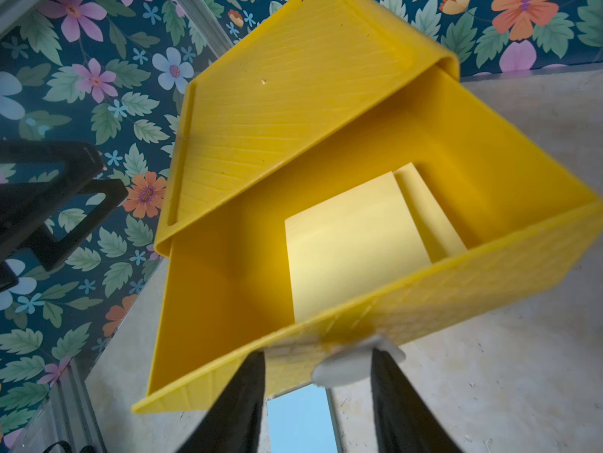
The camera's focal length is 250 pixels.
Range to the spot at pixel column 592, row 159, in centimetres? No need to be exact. It's about 25 cm away.
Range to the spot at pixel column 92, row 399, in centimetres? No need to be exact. It's about 48 cm away.
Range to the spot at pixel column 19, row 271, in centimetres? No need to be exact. It's about 48 cm away.
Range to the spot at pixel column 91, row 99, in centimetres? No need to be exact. It's about 49 cm away.
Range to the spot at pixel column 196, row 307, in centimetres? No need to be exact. It's about 16 cm away.
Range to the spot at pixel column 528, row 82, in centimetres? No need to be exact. It's about 33 cm away.
